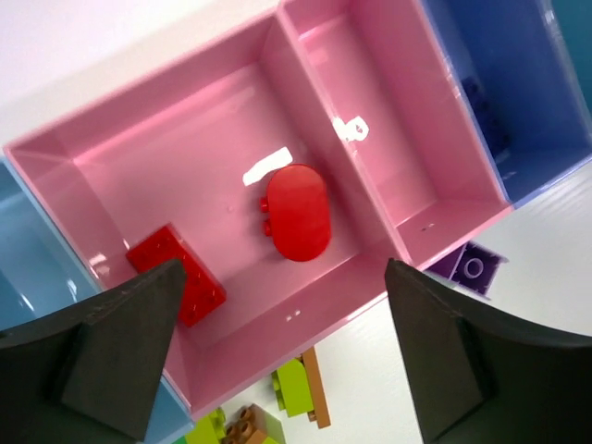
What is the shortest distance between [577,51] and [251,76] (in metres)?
0.255

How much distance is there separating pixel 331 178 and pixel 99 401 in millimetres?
195

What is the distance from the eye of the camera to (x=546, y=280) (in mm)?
322

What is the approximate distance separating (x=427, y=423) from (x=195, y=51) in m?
0.183

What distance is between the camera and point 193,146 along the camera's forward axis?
0.810 ft

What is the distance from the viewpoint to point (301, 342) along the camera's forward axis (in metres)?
0.204

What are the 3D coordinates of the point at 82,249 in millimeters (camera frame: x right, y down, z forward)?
(-108, 13, 180)

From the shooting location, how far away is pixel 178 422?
0.640 feet

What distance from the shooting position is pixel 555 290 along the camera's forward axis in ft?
1.065

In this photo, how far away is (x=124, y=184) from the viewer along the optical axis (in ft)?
0.788

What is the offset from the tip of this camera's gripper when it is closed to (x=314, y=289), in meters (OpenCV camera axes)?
(0.018, 0.030, 0.113)

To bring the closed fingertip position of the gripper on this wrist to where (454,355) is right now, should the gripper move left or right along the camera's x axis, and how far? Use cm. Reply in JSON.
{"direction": "right", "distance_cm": 4.4}

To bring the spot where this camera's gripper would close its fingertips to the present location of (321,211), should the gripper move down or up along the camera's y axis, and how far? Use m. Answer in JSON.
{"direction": "up", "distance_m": 0.026}

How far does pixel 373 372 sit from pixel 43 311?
0.246m

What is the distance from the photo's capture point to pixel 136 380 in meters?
0.107

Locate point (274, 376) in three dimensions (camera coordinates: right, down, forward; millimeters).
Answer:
(-18, 108, 253)

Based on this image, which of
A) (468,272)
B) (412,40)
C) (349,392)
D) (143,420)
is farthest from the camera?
(349,392)

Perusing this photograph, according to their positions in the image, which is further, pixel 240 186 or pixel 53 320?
pixel 240 186

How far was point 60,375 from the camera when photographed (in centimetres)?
7.4

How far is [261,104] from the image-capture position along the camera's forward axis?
0.253 m

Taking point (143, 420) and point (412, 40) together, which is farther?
point (412, 40)

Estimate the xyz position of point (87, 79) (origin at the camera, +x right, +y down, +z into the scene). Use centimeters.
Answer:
(-13.8, -9.3, 23.3)

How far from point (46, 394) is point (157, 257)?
16.6 cm

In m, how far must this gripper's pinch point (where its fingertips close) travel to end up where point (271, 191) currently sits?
0.090

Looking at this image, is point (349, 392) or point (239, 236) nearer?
point (239, 236)

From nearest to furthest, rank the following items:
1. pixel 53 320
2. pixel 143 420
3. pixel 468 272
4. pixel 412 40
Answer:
pixel 53 320 → pixel 143 420 → pixel 412 40 → pixel 468 272

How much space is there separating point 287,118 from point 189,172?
78 millimetres
